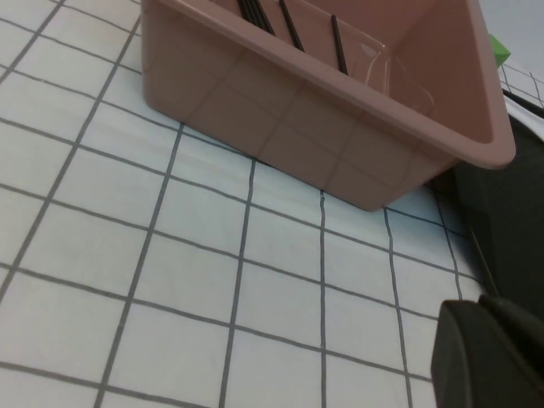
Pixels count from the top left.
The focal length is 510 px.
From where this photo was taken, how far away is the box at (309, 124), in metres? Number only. 0.279
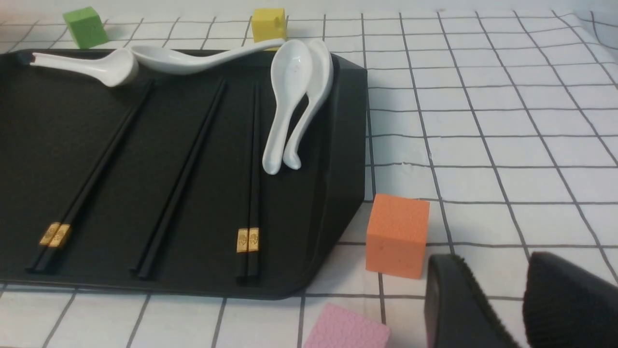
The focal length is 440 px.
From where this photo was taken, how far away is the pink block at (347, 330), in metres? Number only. 0.224
